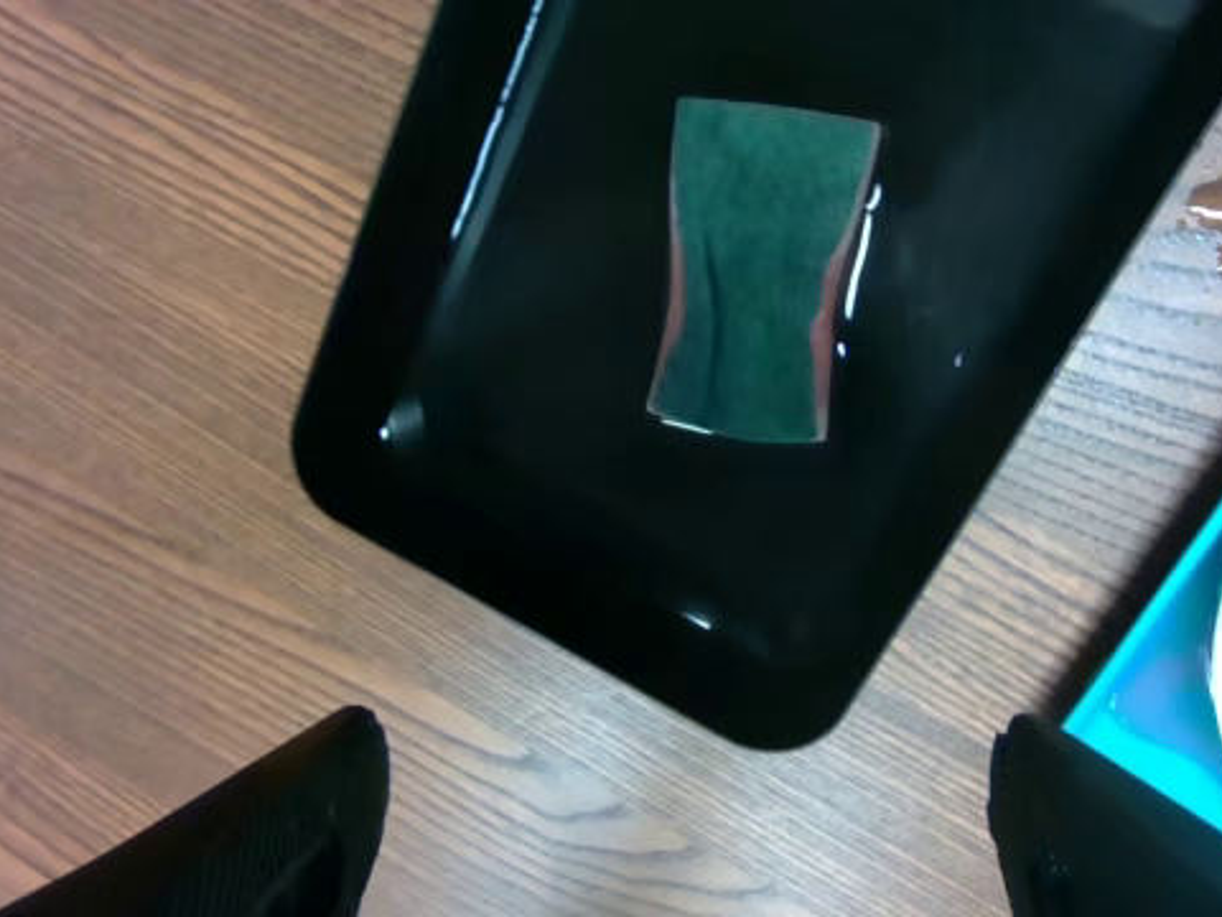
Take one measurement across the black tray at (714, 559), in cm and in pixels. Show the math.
Physical span ~ 19.8 cm
Opposite edges: (428, 47), (1039, 389)
Span in pixels = sqrt((1039 - 428)**2 + (389 - 47)**2) = 700 px
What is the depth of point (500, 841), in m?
0.323
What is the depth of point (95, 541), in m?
0.330
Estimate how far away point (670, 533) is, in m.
0.278
